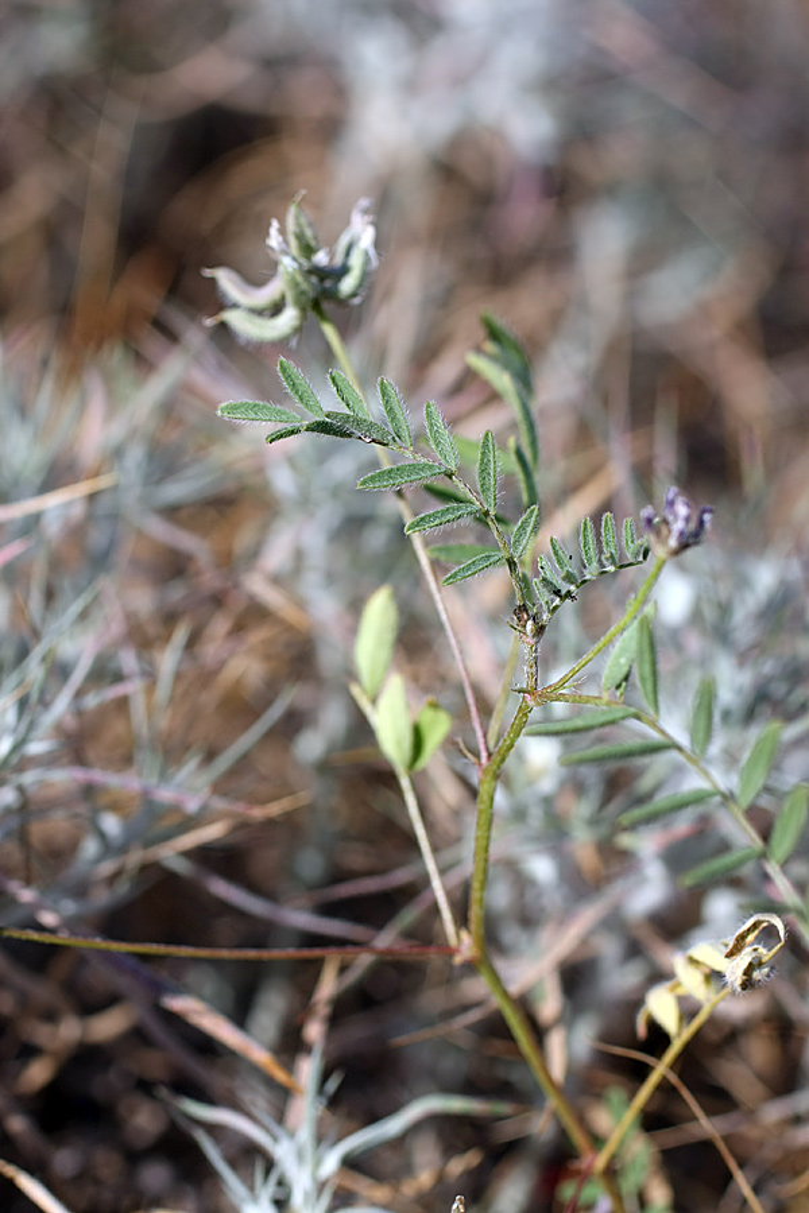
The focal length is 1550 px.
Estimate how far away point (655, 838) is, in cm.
20.7
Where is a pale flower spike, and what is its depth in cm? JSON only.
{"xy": [298, 275], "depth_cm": 16.1}
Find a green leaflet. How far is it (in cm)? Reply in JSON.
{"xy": [615, 752], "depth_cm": 17.0}
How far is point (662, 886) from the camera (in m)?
0.214
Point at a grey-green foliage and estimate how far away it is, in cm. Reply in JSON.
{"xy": [591, 560], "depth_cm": 14.6}
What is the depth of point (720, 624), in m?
0.213
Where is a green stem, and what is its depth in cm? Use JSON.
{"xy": [417, 542], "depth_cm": 16.6}
